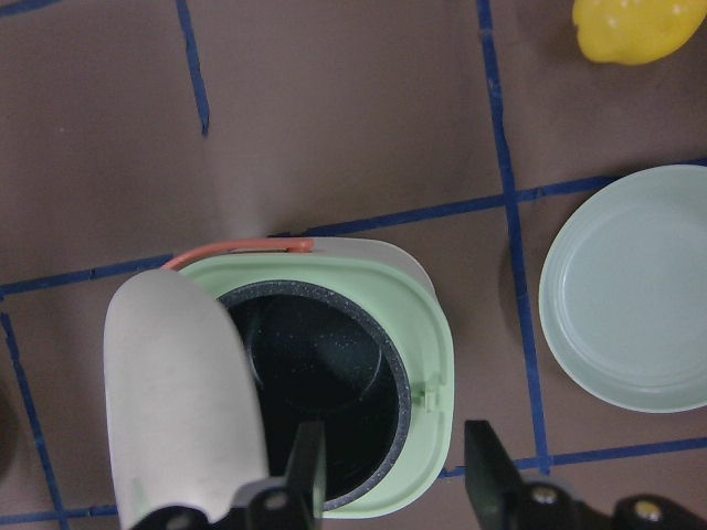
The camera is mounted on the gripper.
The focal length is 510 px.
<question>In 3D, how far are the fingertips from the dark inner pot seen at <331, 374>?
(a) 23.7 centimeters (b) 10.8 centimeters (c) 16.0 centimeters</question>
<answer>(a) 23.7 centimeters</answer>
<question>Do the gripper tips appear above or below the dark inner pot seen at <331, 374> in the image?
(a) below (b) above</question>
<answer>(a) below</answer>
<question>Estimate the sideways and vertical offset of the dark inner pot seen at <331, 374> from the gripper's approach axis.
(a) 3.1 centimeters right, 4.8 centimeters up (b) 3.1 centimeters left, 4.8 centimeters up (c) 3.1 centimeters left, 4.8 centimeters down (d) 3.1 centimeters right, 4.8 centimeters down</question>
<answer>(c) 3.1 centimeters left, 4.8 centimeters down</answer>
